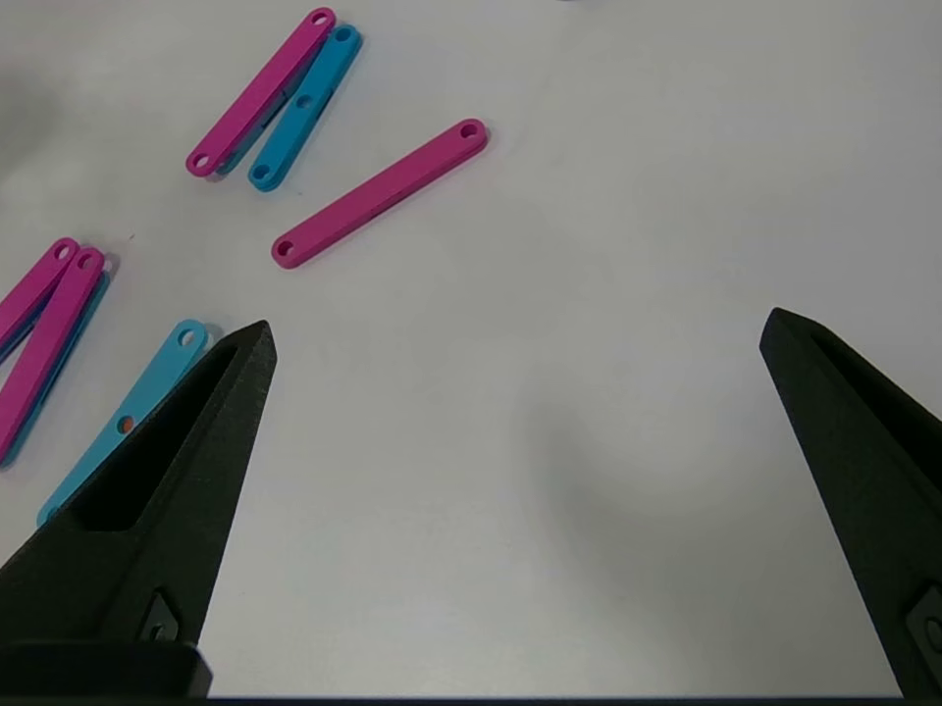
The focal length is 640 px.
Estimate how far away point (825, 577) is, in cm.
22.6
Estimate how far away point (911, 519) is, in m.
0.08
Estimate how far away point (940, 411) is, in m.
0.24
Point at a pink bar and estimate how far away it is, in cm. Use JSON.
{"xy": [437, 158], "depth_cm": 32.6}
